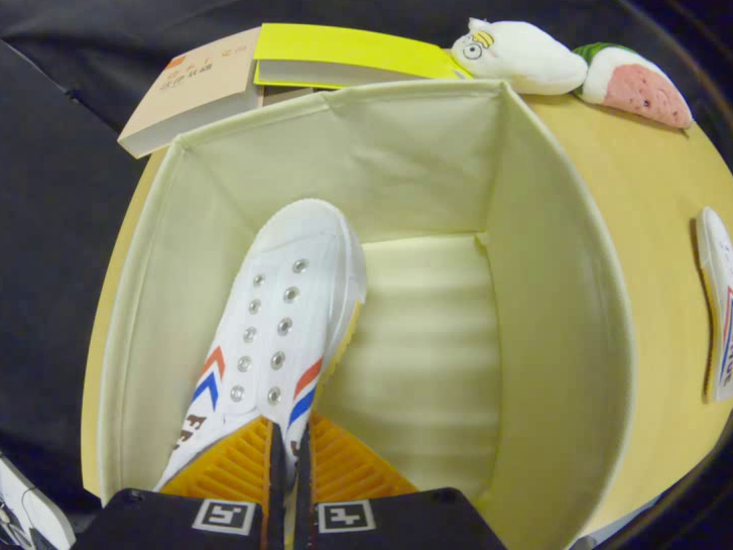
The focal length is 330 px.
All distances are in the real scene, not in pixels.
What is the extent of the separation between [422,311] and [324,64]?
282 mm

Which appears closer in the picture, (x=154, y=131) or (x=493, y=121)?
(x=493, y=121)

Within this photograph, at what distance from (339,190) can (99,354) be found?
32.9 centimetres

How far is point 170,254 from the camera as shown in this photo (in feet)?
0.44

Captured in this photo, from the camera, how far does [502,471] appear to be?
0.520 feet

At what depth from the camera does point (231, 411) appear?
0.390 ft

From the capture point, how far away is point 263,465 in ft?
0.28

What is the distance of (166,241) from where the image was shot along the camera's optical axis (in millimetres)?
130

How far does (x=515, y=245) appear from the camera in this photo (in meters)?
0.17

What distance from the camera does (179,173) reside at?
140 millimetres

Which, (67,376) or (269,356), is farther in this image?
(67,376)

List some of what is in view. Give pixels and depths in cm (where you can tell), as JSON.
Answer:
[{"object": "tan tabletop", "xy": [648, 205]}, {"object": "open cream fabric storage box", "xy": [547, 316], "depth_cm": 13.8}, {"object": "books", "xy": [245, 79], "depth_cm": 23.4}]

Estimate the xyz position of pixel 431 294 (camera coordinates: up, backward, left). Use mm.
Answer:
(-15, -234, -48)

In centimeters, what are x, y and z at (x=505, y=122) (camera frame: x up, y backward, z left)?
(8.9, -14.0, -7.8)

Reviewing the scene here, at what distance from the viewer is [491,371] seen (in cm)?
20.4

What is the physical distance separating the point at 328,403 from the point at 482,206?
190 mm

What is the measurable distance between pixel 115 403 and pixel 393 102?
7.68 inches

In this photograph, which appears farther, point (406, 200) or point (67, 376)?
point (67, 376)
